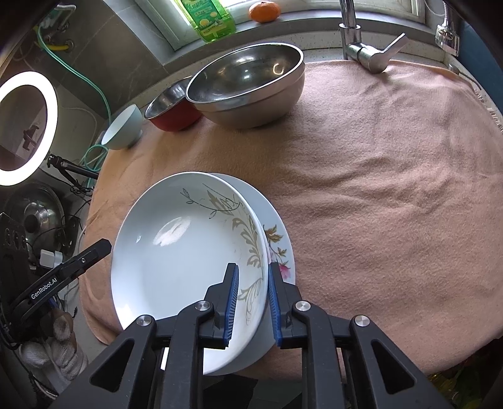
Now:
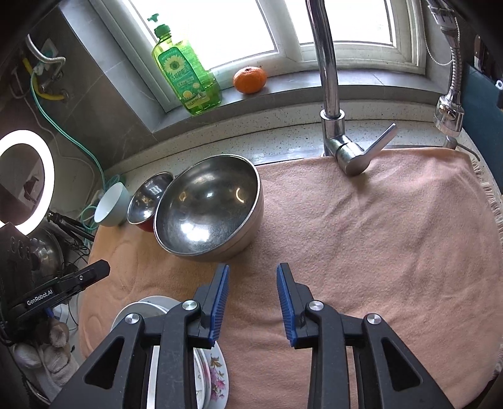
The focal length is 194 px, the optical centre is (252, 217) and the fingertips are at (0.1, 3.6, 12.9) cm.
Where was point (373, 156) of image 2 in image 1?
[389, 60]
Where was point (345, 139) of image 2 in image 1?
[362, 45]
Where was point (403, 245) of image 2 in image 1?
[433, 121]
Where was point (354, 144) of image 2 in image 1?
[372, 47]
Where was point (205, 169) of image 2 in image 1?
[242, 53]
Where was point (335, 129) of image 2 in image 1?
[353, 37]
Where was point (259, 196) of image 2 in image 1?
[301, 63]
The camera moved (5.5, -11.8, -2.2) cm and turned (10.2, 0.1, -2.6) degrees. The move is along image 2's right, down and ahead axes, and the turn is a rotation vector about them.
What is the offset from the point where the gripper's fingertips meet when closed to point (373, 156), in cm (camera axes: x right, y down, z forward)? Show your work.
Same point in image 1: (389, 60)
Lens distortion: too large to triangulate
Depth by eye ≈ 21.7 cm
Right of the camera ≈ 16.4 cm
Down from the camera ≈ -8.4 cm
Offset = (right, down, depth) - fingertips = (16.4, -8.4, 21.7) - (0.1, 3.6, 12.9) = (16.3, -12.0, 8.8) cm
Is that point where the fingertips would close? no
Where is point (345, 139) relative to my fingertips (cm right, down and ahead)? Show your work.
Same point in image 1: (362, 45)
Lens distortion: too large to triangulate
Depth by eye ≈ 23.9 cm
Right of the camera ≈ 13.3 cm
Down from the camera ≈ -11.2 cm
Offset = (right, down, depth) - fingertips = (13.3, -11.2, 23.9) - (0.1, 3.6, 12.9) = (13.2, -14.8, 11.0) cm
Is that point where the fingertips would close? no
